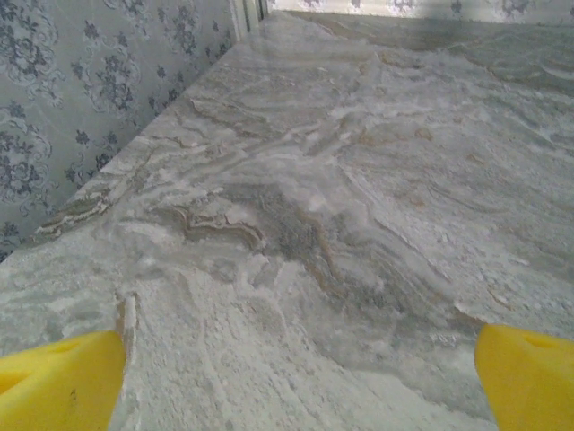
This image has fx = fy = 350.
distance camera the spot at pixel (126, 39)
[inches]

about 12 inches

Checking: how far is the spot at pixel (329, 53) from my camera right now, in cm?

about 38 centimetres

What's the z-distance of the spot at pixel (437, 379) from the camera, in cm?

about 16 centimetres

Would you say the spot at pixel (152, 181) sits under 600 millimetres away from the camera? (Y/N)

Y

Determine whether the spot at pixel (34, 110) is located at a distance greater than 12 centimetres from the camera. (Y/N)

Y

